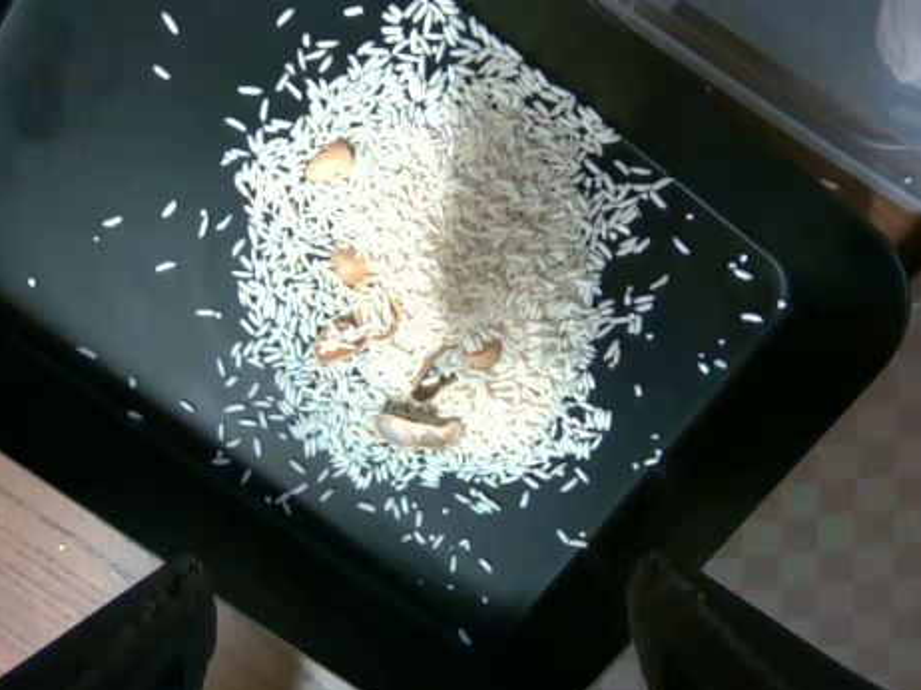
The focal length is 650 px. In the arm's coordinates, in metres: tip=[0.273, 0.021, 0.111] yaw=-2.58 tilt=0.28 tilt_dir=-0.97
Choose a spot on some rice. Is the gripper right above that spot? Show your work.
Rice: at (451, 260)
Spot straight below the gripper: (416, 401)
Error right in the picture ≈ 0.011 m
Error up in the picture ≈ 0.045 m
Picture right, in the arm's axes = (cos(yaw), sin(yaw)) = (cos(-2.58), sin(-2.58)) = (-0.846, -0.533)
Picture up, in the arm's axes = (-sin(yaw), cos(yaw)) = (0.533, -0.846)
Move = error right × picture right + error up × picture up = 0.011 × (-0.846, -0.533) + 0.045 × (0.533, -0.846) = (0.015, -0.044) m
Goal = tip + move = (0.273, 0.021) + (0.015, -0.044) = (0.288, -0.023) m
Length of the move = √(0.015² + (-0.044)²) = 0.046 m
Lined up (within 0.02 m)? 0.046 ≥ 0.02, so no
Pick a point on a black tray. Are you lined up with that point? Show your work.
Black tray: at (32, 120)
Spot straight below the gripper: (416, 401)
Error right in the picture ≈ -0.120 m
Error up in the picture ≈ 0.086 m
Picture right, in the arm's axes = (cos(yaw), sin(yaw)) = (cos(-2.58), sin(-2.58)) = (-0.846, -0.533)
Picture up, in the arm's axes = (-sin(yaw), cos(yaw)) = (0.533, -0.846)
Move = error right × picture right + error up × picture up = -0.120 × (-0.846, -0.533) + 0.086 × (0.533, -0.846) = (0.147, -0.009) m
Goal = tip + move = (0.273, 0.021) + (0.147, -0.009) = (0.420, 0.012) m
Length of the move = √(0.147² + (-0.009)²) = 0.147 m
Lined up (within 0.02 m)? 0.147 ≥ 0.02, so no
